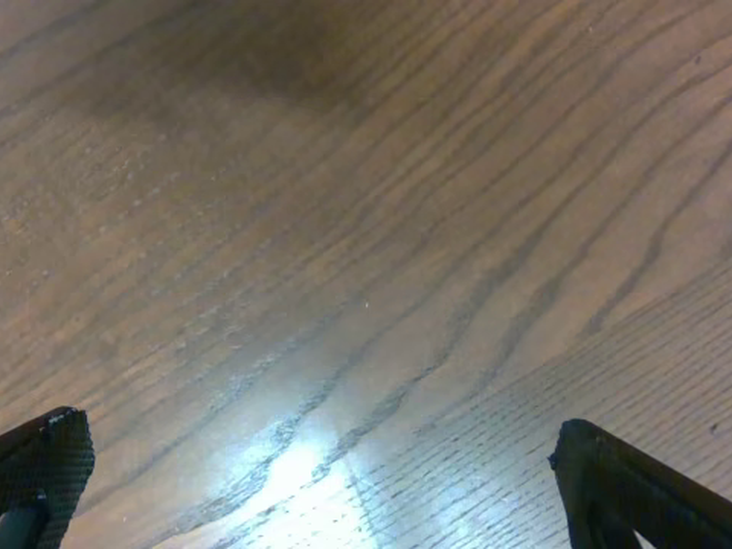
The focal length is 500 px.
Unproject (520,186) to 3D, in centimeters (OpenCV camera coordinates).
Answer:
(6.1, -3.5, 20.1)

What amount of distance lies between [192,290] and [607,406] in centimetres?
18.0

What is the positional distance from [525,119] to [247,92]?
10.8 centimetres

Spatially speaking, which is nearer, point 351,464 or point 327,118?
point 327,118

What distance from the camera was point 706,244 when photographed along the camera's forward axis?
0.212 m

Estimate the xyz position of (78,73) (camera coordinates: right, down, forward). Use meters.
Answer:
(-0.110, -0.077, 0.179)

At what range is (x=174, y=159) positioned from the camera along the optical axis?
0.187 metres

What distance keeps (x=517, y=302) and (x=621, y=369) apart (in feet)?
0.176

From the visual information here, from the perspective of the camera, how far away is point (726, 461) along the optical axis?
0.744 feet

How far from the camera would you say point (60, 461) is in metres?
0.083

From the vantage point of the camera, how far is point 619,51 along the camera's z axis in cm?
19.8

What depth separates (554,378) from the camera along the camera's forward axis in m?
0.214

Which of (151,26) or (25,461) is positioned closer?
(25,461)

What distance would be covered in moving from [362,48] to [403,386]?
0.136 meters

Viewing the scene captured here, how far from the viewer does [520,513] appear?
22.2 cm

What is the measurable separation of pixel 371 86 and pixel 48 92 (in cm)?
12.5

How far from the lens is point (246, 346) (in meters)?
0.200

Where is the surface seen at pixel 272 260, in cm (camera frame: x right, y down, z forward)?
(-3.8, -0.6, 19.6)

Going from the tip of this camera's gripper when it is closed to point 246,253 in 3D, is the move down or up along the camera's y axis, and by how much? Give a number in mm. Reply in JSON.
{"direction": "up", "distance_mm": 43}

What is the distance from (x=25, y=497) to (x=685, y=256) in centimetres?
23.3

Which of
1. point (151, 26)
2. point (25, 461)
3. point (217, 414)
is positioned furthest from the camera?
point (217, 414)

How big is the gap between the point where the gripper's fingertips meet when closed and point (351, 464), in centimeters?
12.6

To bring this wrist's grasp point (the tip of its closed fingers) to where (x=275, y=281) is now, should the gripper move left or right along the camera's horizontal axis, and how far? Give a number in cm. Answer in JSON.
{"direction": "left", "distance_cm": 2.7}

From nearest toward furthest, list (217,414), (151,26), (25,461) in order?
(25,461), (151,26), (217,414)

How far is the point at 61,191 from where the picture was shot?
18.4cm

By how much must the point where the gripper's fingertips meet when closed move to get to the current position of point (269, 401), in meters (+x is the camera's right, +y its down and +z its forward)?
(-0.031, 0.019, 0.110)
